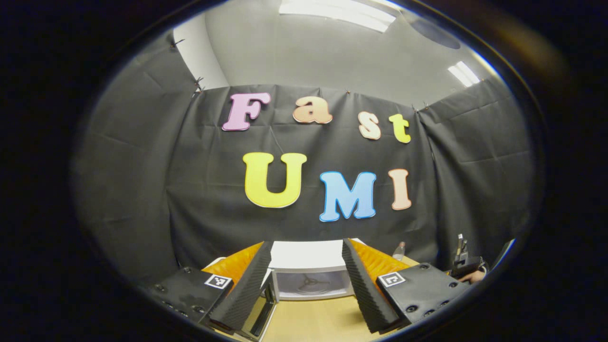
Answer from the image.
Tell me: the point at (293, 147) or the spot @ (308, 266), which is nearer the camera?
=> the spot @ (308, 266)
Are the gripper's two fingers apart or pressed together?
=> Apart
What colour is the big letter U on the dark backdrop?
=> Yellow
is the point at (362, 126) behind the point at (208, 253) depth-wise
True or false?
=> true
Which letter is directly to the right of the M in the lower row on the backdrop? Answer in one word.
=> I
